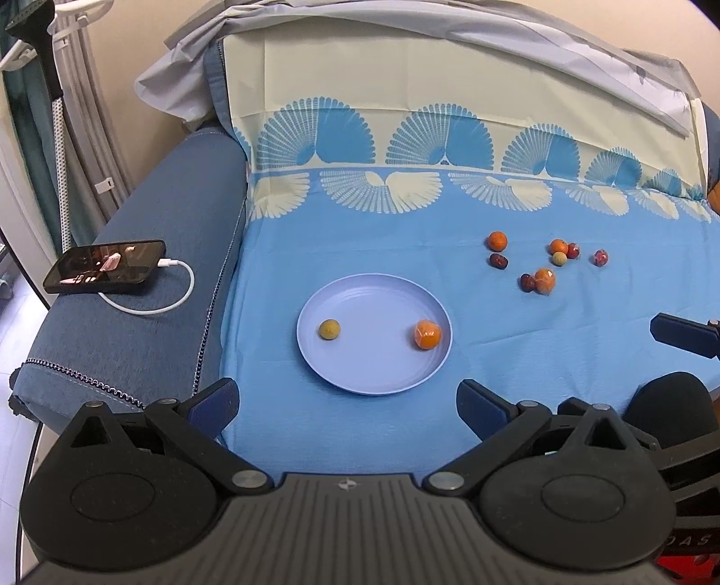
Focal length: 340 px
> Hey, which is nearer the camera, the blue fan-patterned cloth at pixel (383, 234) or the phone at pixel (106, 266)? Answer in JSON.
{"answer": "phone"}
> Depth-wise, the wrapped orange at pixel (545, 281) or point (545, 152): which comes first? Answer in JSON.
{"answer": "wrapped orange at pixel (545, 281)"}
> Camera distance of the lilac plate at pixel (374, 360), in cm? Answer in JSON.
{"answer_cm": 41.2}
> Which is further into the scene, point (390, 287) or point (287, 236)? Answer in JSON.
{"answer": "point (287, 236)"}
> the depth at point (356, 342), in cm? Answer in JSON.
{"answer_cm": 43.2}
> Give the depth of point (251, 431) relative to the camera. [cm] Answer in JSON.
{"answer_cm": 34.4}
